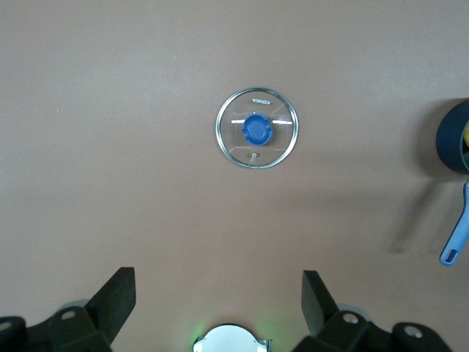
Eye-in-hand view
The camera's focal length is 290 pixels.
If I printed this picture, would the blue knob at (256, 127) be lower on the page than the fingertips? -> No.
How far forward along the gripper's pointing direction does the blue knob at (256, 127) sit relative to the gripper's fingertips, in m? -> 0.400 m.
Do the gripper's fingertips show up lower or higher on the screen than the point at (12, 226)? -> Lower.
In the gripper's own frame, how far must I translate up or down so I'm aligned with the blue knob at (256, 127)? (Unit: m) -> Up 0.127 m.
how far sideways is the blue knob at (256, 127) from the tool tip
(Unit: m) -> Right 0.048 m.
